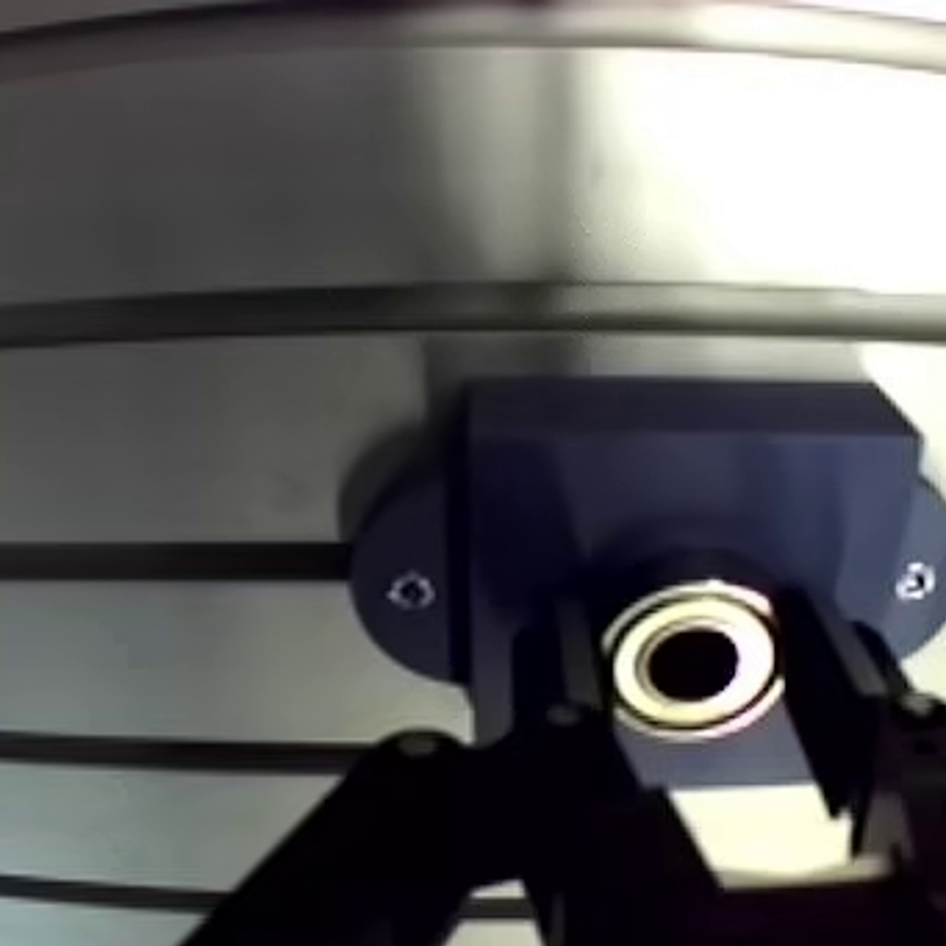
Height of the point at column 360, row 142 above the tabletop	0.0 centimeters.
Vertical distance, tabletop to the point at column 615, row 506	2.5 centimeters.
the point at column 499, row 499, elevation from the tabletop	2.6 centimeters.
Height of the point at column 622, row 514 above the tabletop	2.5 centimeters.
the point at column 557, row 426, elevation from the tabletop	2.2 centimeters.
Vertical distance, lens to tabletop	17.6 centimeters.
